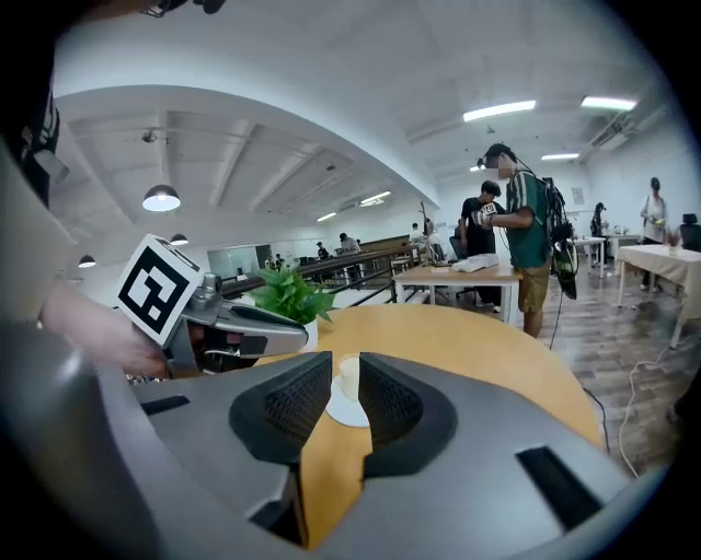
1. 30 ft — is the point at x=382, y=208 closer than that to the camera? Return a boolean.
True
2. Checking: how far is the point at x=487, y=305 from the point at x=352, y=179? Answer in feet. Round it. Digits only.
16
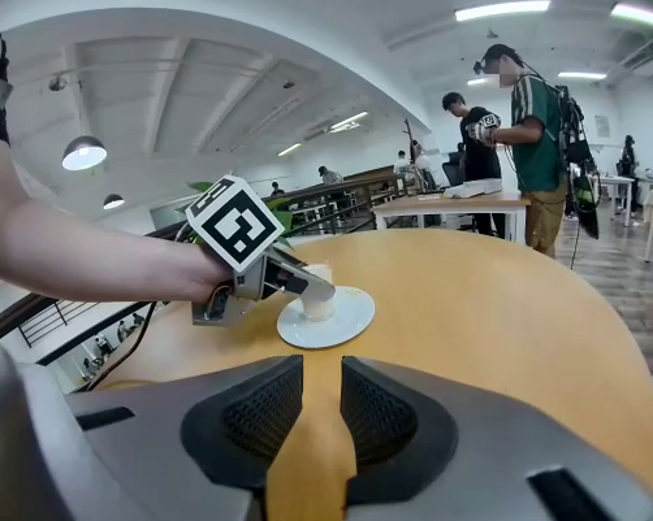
3. 0.7 ft — is the point at x=259, y=318 closer than that to the camera? Return a boolean.
False
4. Checking: how far is the point at x=379, y=339 from the point at x=489, y=194? Answer in feet. Round it. Digits only.
5
